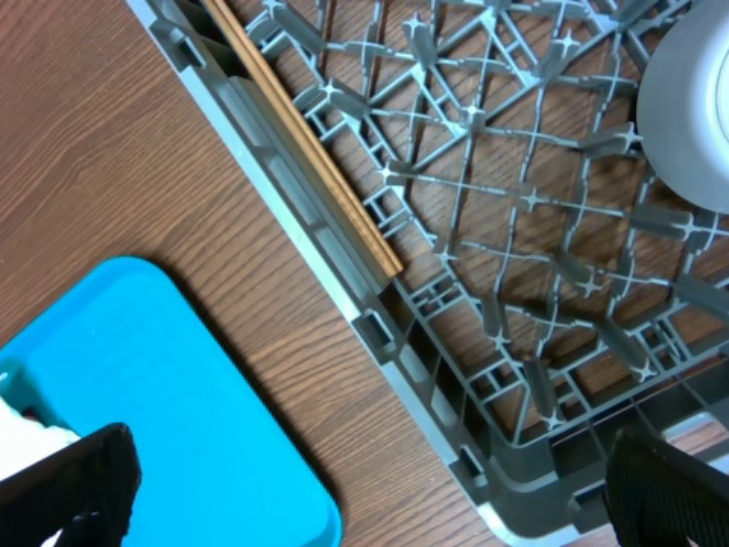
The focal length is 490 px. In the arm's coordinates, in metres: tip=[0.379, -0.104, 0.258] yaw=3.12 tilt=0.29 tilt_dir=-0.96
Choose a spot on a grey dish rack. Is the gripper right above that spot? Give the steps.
Grey dish rack: at (524, 465)
Where the gripper would land: (436, 252)
Error right in the picture ≈ 0.064 m
Error up in the picture ≈ -0.135 m
Picture right, in the arm's axes = (cos(yaw), sin(yaw)) = (cos(3.12), sin(3.12)) = (-1.000, 0.022)
Picture up, in the arm's axes = (-sin(yaw), cos(yaw)) = (-0.022, -1.000)
Move = error right × picture right + error up × picture up = 0.064 × (-1.000, 0.022) + (-0.135) × (-0.022, -1.000) = (-0.061, 0.136) m
Goal = tip + move = (0.379, -0.104) + (-0.061, 0.136) = (0.318, 0.032) m
Length of the move = √((-0.061)² + 0.136²) = 0.149 m
Lined up (within 0.02 m)? 0.149 ≥ 0.02, so no
